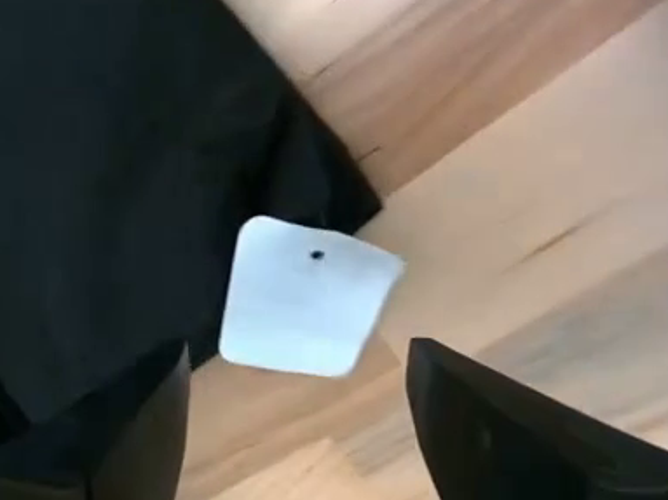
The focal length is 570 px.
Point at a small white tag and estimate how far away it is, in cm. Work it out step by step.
Location: (304, 298)
Edge pixels: (228, 285), (378, 317)
Size in the image = sqrt((378 - 228)^2 + (317 - 285)^2) = 153 px
Actual size ≈ 3.7 cm
Depth = focal length * actual size / size in the image = 570 * 3.7 / 153 = 13.8 cm
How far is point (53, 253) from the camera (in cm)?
14.9
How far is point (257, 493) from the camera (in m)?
0.164
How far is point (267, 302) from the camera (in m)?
0.139
